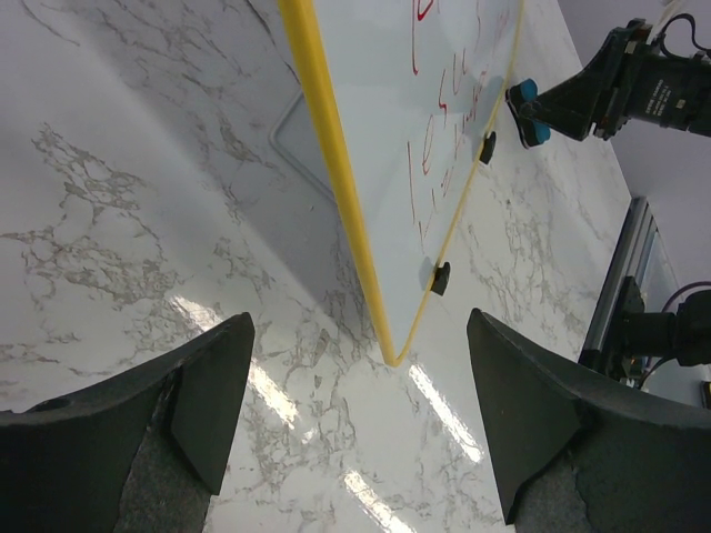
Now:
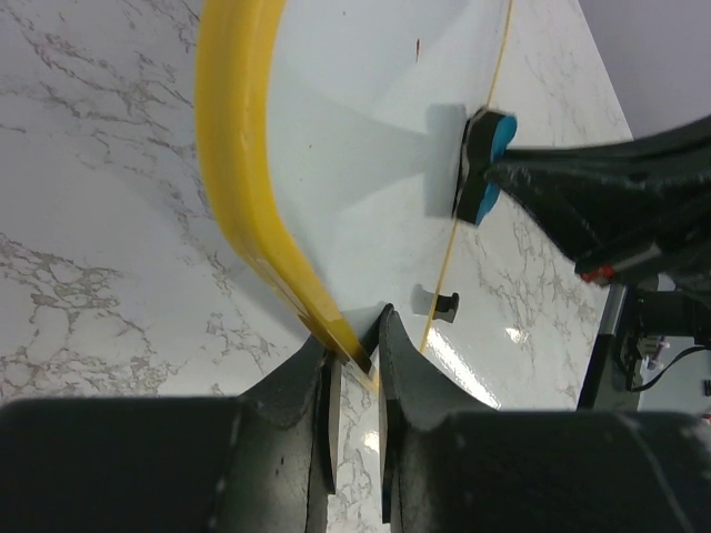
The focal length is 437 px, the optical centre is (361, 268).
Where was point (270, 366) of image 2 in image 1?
[269, 299]
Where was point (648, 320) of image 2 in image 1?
[633, 340]
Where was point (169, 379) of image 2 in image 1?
[176, 287]
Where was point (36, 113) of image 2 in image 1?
[90, 32]
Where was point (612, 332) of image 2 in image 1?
[598, 348]
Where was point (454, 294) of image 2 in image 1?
[446, 264]
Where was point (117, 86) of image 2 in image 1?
[161, 25]
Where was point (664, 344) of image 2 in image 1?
[650, 370]
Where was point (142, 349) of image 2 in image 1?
[155, 254]
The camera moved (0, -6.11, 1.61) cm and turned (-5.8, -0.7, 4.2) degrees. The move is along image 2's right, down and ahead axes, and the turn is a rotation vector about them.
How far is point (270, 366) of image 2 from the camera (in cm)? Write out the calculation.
Same point in image 1: (269, 299)
Lens distortion: small
Corrected for the turn = (269, 299) rotated by (5.8, 0.7, -4.2) degrees = (276, 261)
Disparity in y = 261 - 366 = -105 px
Pixels from centre = 261 - 268 = -7 px
Depth = (focal length * move down - pixels from centre * move ahead) / disparity = (437 * (-6.11) - (-7) * 1.61) / (-105) = (-2670.07 - (-11.27)) / (-105) = -2658.8 / (-105) = 25.3 cm
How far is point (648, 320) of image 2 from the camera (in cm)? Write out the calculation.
Same point in image 1: (633, 340)
Lens distortion: small
Corrected for the turn = (633, 340) rotated by (5.8, 0.7, -4.2) degrees = (641, 275)
Disparity in y = 275 - 320 = -45 px
Pixels from centre = 275 - 268 = 7 px
Depth = (focal length * move down - pixels from centre * move ahead) / disparity = (437 * (-6.11) - 7 * 1.61) / (-45) = (-2670.07 - 11.27) / (-45) = -2681.34 / (-45) = 59.6 cm
